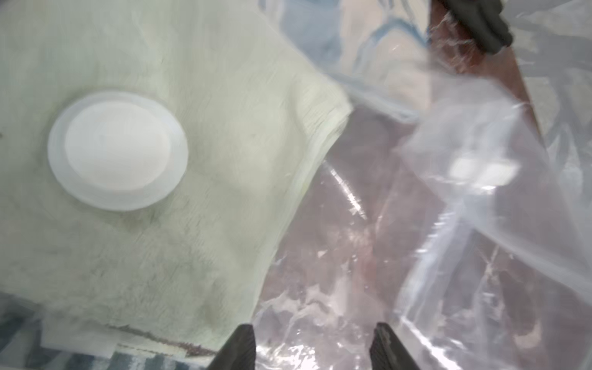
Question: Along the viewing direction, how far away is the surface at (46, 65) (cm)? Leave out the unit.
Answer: 15.4

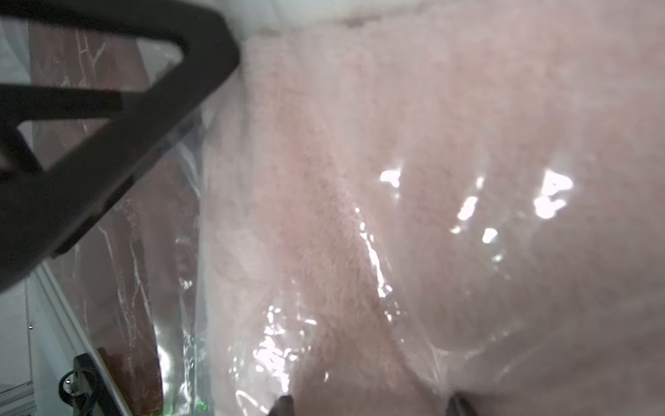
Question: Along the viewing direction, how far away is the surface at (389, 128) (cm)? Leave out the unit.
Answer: 7.8

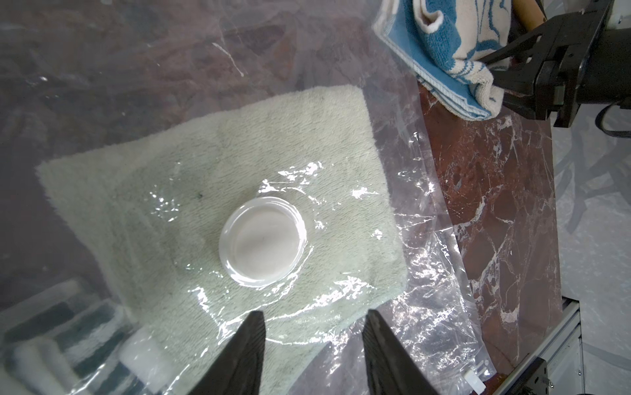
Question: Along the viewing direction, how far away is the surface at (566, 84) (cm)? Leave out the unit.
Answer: 20.7

